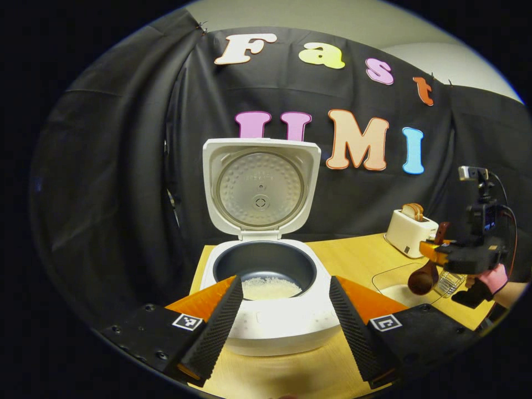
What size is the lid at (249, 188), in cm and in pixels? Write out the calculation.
Physical span ≈ 22.3 cm
Endpoints: (205, 188), (314, 188)
Span in the image = 314 - 205 = 109 px
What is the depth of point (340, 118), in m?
0.649
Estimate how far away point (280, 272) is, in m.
0.409
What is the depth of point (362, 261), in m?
0.560
